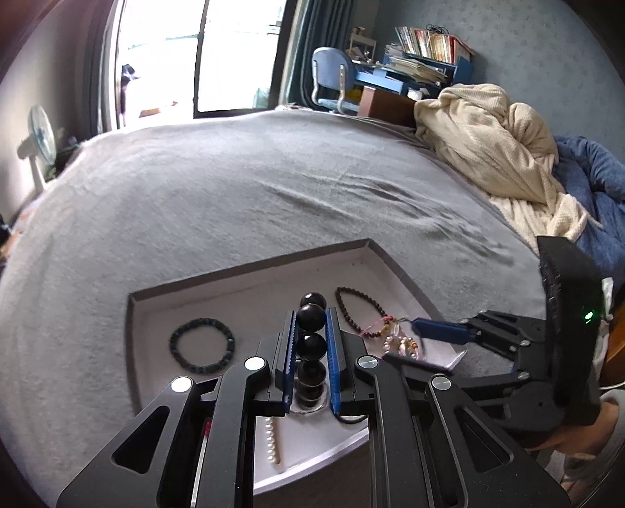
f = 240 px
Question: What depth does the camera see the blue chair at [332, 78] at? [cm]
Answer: About 107.4 centimetres.

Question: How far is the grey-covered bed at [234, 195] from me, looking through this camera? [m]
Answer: It's about 0.385 metres away.

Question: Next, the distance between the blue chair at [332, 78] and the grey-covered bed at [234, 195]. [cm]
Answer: Roughly 116.2 centimetres.

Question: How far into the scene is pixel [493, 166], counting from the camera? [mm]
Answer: Estimated at 680 millimetres.

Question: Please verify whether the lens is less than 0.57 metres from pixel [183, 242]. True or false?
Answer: true

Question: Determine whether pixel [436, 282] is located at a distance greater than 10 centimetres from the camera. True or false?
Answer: true

